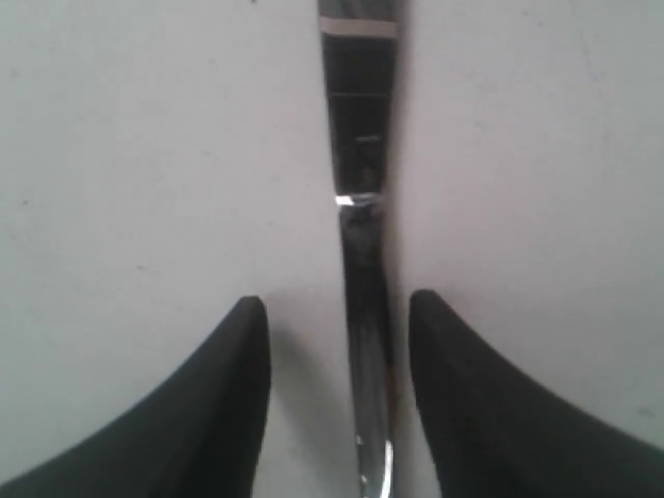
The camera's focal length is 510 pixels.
How distant is the surface at 102,241 from the surface at 453,151? In centimeters, please. Round it. Answer in JSON.
Answer: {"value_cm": 8}
Give me the range from the camera to the surface at 453,151. In centimeters, please. Round it. Answer in JSON.
Answer: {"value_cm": 11}
Tell me how far into the scene the surface at 486,331 sits, measured from the camera. In centimeters, please. Round it. Answer in JSON.
Answer: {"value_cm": 12}
Range to the surface at 199,62? In centimeters, please. Round it. Answer in JSON.
Answer: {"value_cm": 11}
How far away does the surface at 102,241 sit from the point where this was shot? In centimeters, please. Round it. Answer in JSON.
Answer: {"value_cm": 12}
